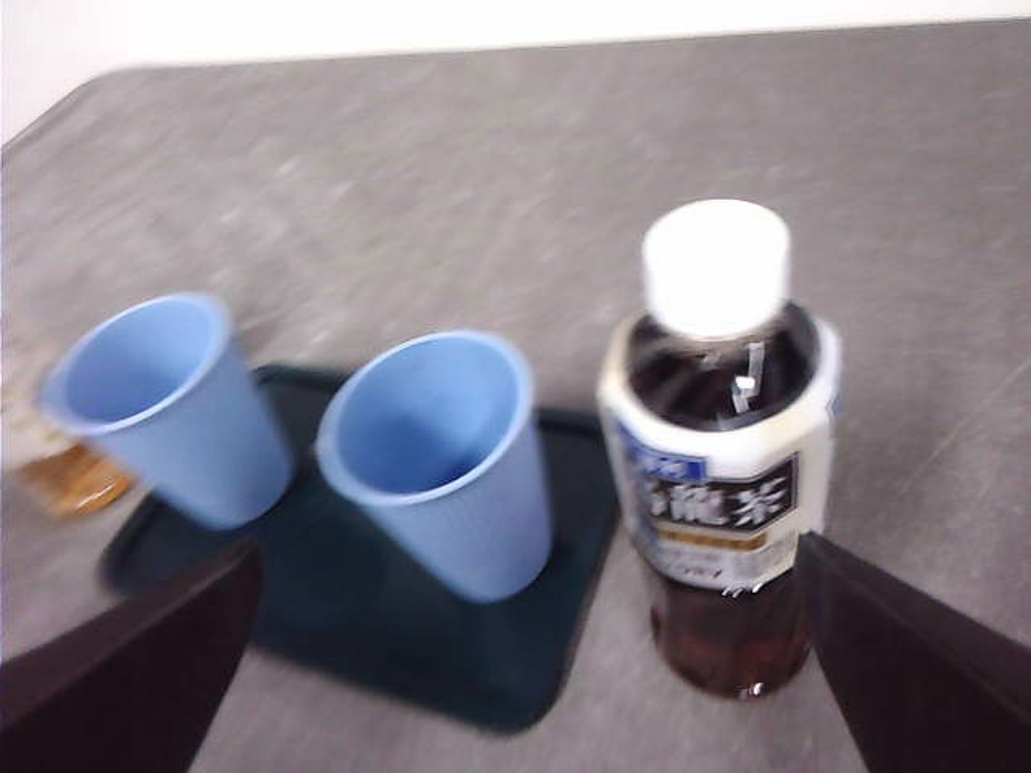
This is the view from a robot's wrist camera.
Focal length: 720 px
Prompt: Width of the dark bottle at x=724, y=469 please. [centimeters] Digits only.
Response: 6.1

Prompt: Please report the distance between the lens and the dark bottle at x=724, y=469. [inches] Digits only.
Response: 7.1

